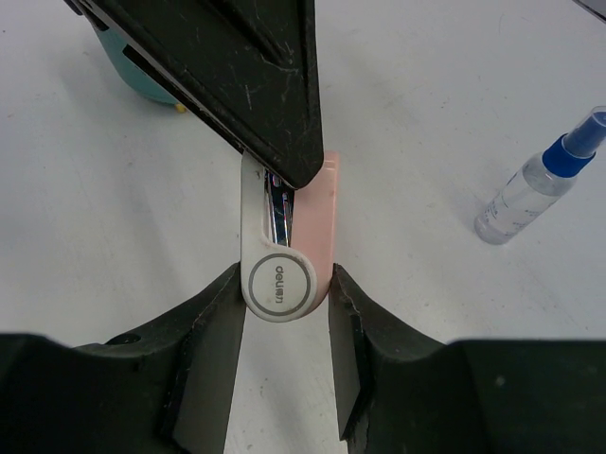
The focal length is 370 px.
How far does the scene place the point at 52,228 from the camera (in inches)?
11.97

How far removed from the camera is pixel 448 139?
356mm

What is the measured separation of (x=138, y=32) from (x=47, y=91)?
383mm

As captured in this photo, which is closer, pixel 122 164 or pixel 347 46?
pixel 122 164

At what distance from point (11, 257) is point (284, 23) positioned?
30.7cm

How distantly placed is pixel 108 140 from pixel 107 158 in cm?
2.2

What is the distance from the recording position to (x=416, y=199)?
32.4 centimetres

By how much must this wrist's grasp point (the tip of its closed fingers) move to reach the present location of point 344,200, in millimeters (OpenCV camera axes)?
(42, -45, 173)

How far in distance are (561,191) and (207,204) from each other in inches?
10.26

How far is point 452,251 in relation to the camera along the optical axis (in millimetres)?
302

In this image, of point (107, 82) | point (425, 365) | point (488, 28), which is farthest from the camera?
point (488, 28)

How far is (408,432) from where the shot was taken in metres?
0.050

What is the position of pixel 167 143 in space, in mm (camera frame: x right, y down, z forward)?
(-128, -84, 347)

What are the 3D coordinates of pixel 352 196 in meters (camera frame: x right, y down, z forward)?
(0.043, -0.032, 0.324)

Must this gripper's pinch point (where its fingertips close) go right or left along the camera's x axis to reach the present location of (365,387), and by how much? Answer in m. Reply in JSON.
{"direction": "right", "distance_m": 0.017}

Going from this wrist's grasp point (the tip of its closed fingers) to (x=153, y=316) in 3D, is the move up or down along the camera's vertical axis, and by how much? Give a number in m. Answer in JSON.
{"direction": "down", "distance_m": 0.045}

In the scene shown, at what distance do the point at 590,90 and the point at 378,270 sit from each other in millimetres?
322

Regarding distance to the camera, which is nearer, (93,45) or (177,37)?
(177,37)

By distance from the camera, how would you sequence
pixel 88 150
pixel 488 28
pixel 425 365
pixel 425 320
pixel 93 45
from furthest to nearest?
pixel 488 28, pixel 93 45, pixel 88 150, pixel 425 320, pixel 425 365

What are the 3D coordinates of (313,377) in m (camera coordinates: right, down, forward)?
(0.007, 0.100, 0.256)

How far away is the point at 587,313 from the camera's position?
0.281m

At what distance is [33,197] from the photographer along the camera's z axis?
31.7cm

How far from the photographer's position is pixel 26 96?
1.217ft

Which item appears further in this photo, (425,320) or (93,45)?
(93,45)

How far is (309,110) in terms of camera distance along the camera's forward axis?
0.356 ft

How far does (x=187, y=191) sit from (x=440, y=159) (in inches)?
9.17

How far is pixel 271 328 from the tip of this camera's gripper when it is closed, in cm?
13.3
